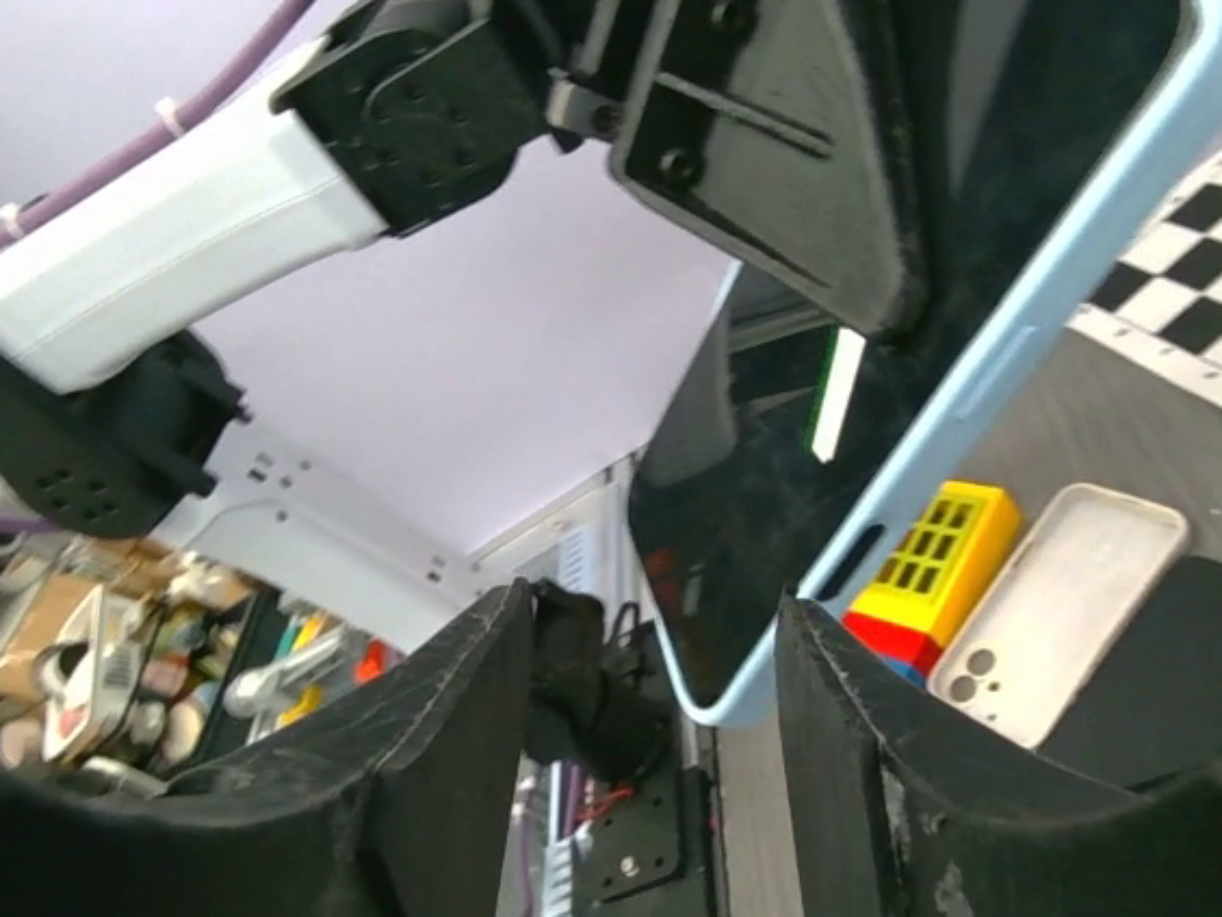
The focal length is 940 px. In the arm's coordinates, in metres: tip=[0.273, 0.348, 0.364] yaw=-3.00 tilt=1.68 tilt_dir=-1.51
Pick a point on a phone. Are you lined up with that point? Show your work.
Phone: pixel (1073, 74)
Going straight down, the gripper lands: below the picture
Offset right in the picture ≈ 0.088 m
Offset up in the picture ≈ 0.036 m
Picture right, in the arm's axes = (cos(yaw), sin(yaw)) = (cos(-3.00), sin(-3.00)) = (-0.990, -0.141)
Picture up, in the arm's axes = (-sin(yaw), cos(yaw)) = (0.141, -0.990)
Move = offset right * picture right + offset up * picture up = 0.088 * (-0.990, -0.141) + 0.036 * (0.141, -0.990) = (-0.082, -0.048) m
Goal = tip + move = (0.273, 0.348) + (-0.082, -0.048) = (0.191, 0.300) m
Distance to move = sqrt((-0.082)^2 + (-0.048)^2) = 0.095 m
Lined up (within 0.02 m)? 0.095 >= 0.02, so no
